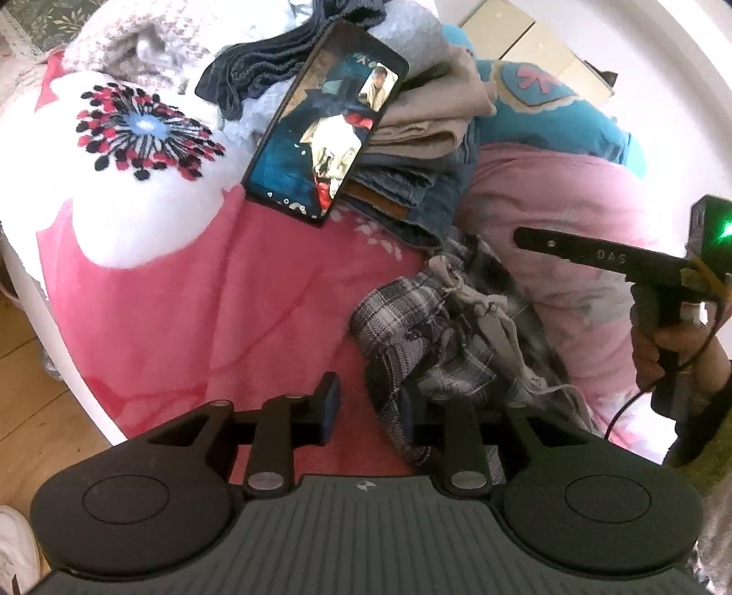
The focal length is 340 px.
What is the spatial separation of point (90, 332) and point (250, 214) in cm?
12.0

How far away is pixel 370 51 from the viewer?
0.709ft

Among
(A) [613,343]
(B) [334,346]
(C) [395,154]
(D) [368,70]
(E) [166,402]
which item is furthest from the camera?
(A) [613,343]

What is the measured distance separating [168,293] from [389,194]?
0.225m

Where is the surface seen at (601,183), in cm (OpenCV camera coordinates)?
(28.0, -13.7, 32.5)

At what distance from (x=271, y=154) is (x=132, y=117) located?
112 millimetres

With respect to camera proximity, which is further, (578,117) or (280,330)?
(578,117)

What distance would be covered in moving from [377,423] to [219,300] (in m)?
0.097

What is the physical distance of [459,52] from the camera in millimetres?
246

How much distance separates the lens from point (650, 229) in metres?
0.344

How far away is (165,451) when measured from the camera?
6.5 cm

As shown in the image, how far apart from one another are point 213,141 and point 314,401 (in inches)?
9.11

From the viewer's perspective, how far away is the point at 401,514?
54 mm

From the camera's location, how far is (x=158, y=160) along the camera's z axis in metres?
0.175

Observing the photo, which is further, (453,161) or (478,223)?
(478,223)

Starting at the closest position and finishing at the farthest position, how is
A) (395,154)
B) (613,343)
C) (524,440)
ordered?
1. (524,440)
2. (395,154)
3. (613,343)

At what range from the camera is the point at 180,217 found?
165mm

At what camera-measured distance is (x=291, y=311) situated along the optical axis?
175mm

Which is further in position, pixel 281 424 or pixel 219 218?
pixel 219 218

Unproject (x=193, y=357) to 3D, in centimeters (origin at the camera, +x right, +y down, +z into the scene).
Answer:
(-8.0, 2.7, 14.4)

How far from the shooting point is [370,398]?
0.164m

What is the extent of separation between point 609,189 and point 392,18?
309mm

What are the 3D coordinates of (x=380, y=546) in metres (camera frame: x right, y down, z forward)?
(0.002, 0.041, 0.047)
